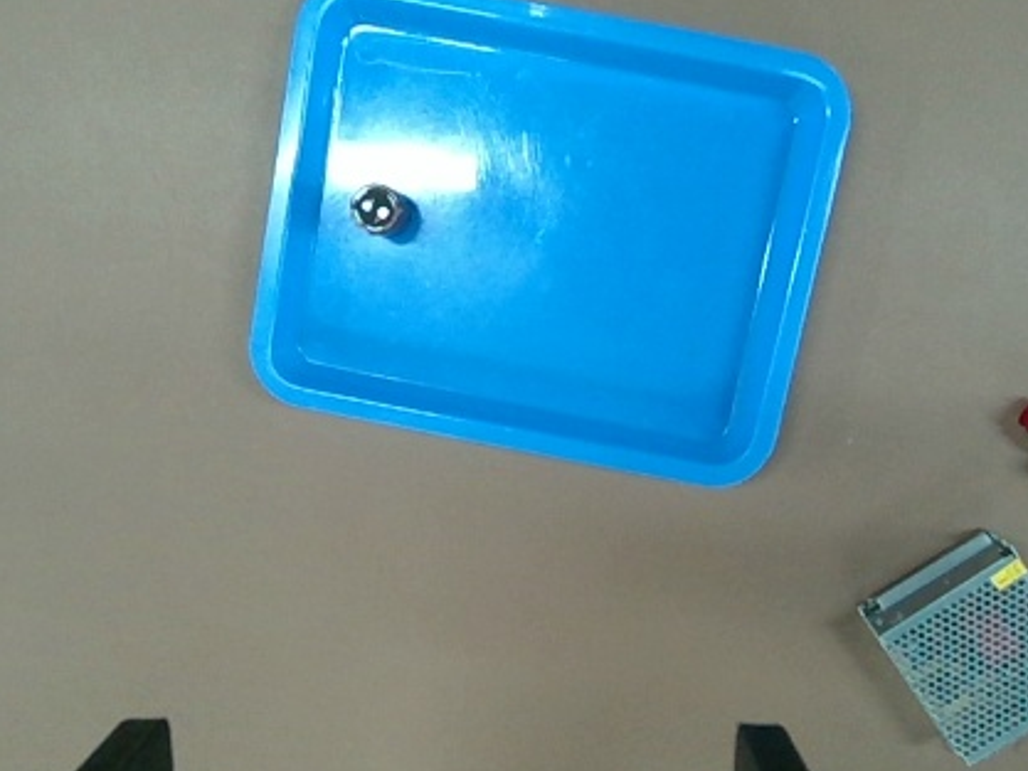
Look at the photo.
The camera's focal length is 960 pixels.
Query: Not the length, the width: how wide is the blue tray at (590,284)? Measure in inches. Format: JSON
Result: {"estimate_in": 13.1}
